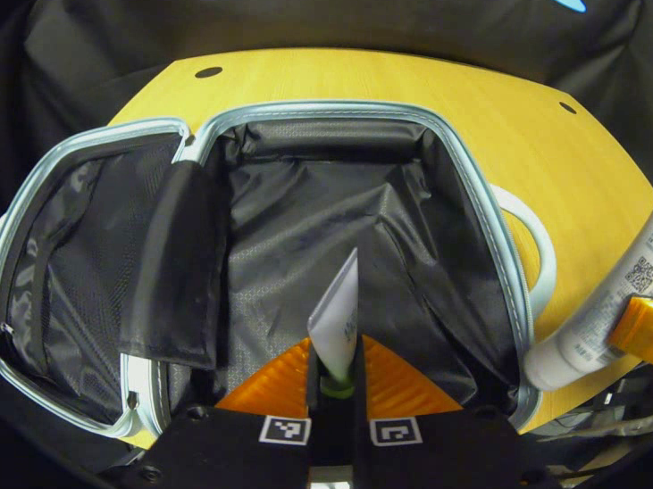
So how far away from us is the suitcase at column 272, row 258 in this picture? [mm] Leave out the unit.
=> 231
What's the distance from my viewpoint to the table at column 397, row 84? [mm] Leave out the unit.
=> 418
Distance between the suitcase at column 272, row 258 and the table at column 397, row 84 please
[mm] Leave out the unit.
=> 416
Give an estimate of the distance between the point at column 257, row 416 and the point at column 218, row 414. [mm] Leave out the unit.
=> 12
